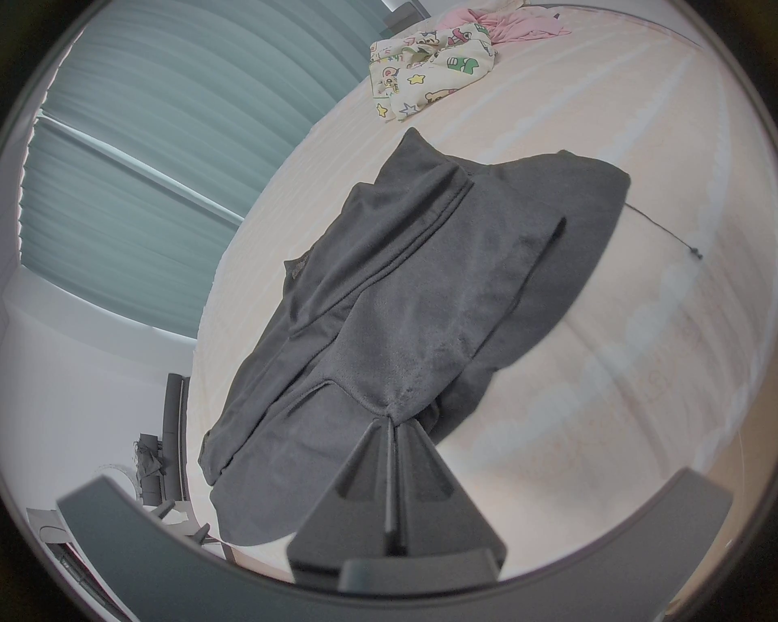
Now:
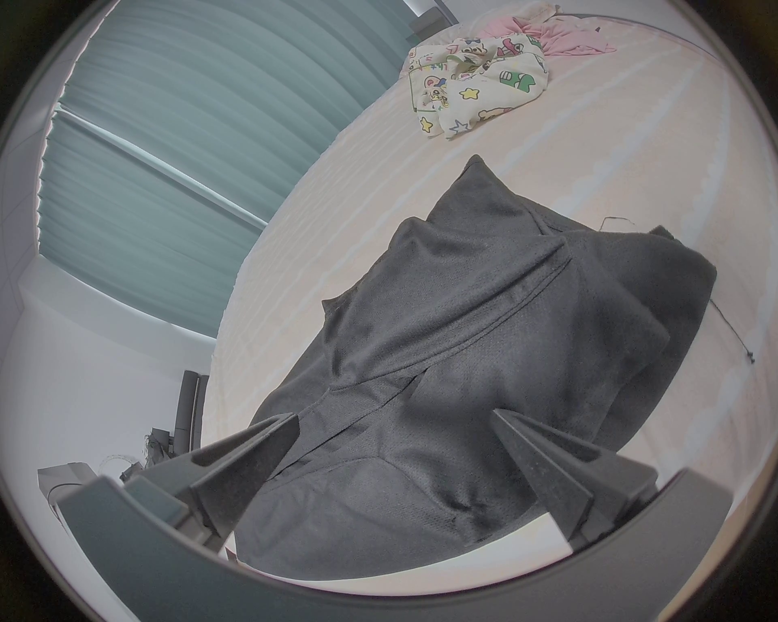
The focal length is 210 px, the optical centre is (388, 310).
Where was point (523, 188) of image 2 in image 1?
[453, 149]
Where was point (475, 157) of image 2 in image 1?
[411, 129]
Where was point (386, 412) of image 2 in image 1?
[334, 343]
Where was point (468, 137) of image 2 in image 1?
[416, 118]
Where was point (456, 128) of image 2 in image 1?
[405, 110]
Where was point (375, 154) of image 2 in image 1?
[341, 141]
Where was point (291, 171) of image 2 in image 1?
[268, 166]
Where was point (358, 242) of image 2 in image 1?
[320, 216]
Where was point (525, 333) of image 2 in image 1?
[438, 249]
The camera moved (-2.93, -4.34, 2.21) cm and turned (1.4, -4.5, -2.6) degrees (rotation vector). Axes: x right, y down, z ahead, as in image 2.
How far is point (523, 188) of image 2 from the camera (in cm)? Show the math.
In image 1: (453, 149)
Lens distortion: too large to triangulate
Depth by eye ≈ 13.6 cm
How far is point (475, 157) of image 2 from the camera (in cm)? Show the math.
In image 1: (411, 129)
Lens distortion: too large to triangulate
Depth by eye ≈ 14.8 cm
